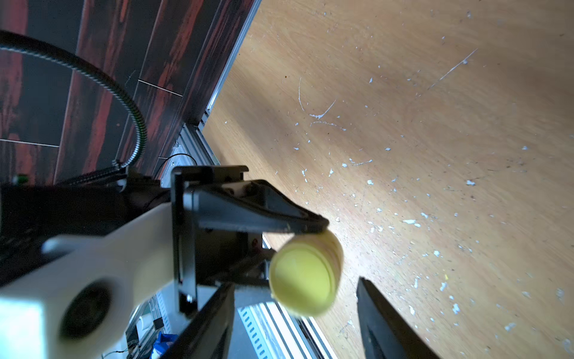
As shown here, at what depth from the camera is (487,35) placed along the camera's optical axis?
23.7 centimetres

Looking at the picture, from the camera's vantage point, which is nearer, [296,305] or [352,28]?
[296,305]

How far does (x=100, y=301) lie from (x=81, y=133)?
2.216ft

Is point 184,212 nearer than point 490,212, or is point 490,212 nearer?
point 184,212

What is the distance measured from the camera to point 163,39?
50.3 centimetres

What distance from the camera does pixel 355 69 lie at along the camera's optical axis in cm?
33.0

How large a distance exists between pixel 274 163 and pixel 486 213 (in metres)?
0.333

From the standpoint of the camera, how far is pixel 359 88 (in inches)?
12.82

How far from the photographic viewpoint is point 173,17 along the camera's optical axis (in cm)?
48.7

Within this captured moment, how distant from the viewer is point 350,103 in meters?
0.333

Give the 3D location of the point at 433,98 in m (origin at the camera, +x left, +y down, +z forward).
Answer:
(-0.189, -0.097, 0.266)

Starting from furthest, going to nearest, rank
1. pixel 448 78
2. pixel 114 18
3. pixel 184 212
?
1. pixel 114 18
2. pixel 448 78
3. pixel 184 212

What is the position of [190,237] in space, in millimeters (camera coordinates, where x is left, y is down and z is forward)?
(63, 35, 127)

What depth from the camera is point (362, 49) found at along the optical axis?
32.6 cm

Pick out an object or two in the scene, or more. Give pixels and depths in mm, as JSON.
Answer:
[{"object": "lid", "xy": [302, 275], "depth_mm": 93}]

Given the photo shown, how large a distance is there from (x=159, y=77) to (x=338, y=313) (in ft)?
2.215

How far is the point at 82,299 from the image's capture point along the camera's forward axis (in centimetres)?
7.1

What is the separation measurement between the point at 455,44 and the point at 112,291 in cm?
38.7
